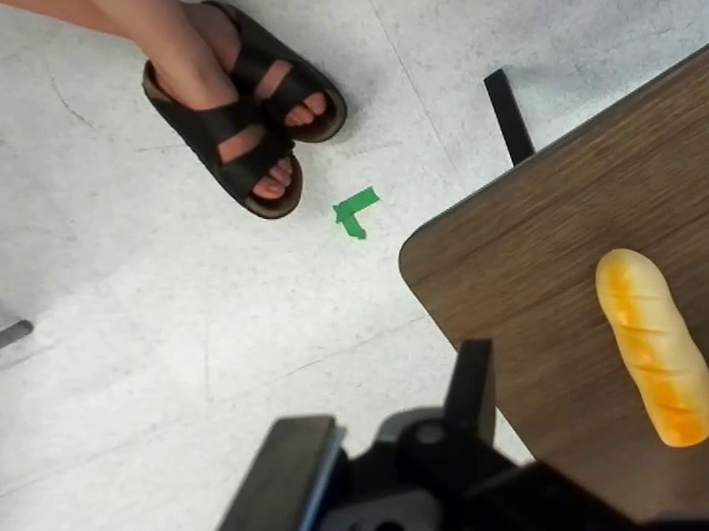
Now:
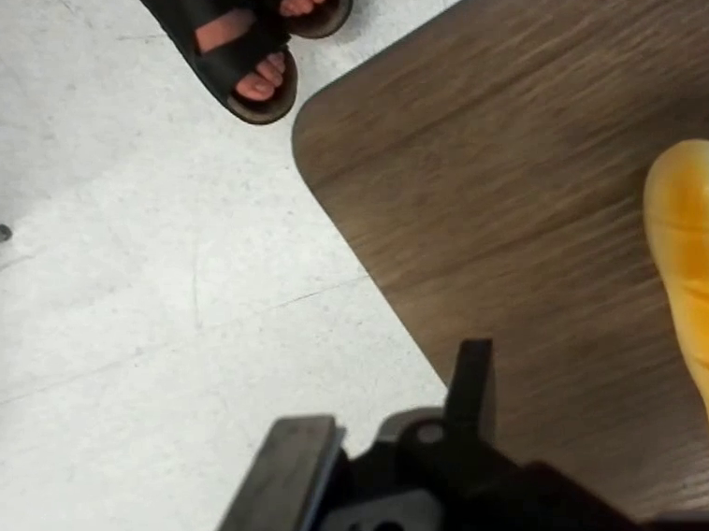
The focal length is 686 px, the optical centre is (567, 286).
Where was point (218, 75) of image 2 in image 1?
[237, 181]
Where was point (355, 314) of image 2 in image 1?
[355, 376]
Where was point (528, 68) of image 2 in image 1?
[529, 215]
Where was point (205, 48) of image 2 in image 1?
[226, 159]
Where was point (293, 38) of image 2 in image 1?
[296, 144]
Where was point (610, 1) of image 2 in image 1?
[570, 181]
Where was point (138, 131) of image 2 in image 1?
[154, 229]
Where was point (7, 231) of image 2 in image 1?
[29, 325]
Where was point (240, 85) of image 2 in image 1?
[257, 187]
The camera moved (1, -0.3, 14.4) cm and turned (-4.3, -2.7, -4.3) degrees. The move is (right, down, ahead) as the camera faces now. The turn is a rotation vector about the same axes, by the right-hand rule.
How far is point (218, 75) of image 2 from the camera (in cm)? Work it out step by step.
In image 1: (237, 181)
Lens distortion: small
With the camera's turn undone = (237, 181) rotated by (4.3, 2.7, 4.3) degrees = (282, 107)
Parallax in x = 282 - 218 = 64 px
Pixels from centre = 282 - 567 = -285 px
Depth = (focal length * move right - pixels from centre * move ahead) / parallax = (686 * 1 - (-285) * 14.4) / 64 = (686 - (-4104)) / 64 = 4790 / 64 = 74.8 cm
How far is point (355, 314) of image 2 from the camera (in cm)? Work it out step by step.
In image 1: (355, 376)
Lens distortion: small
With the camera's turn undone = (355, 376) rotated by (4.3, 2.7, 4.3) degrees = (387, 309)
Parallax in x = 387 - 355 = 32 px
Pixels from centre = 387 - 567 = -180 px
Depth = (focal length * move right - pixels from centre * move ahead) / parallax = (686 * 1 - (-180) * 14.4) / 32 = (686 - (-2592)) / 32 = 3278 / 32 = 102.4 cm
